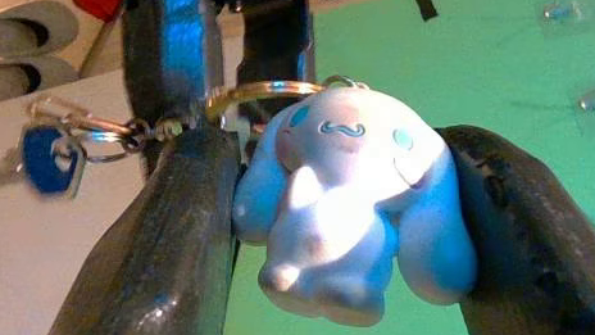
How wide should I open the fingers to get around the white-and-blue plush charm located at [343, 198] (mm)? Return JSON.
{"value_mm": 38}
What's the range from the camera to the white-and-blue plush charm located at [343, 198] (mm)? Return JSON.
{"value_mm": 78}
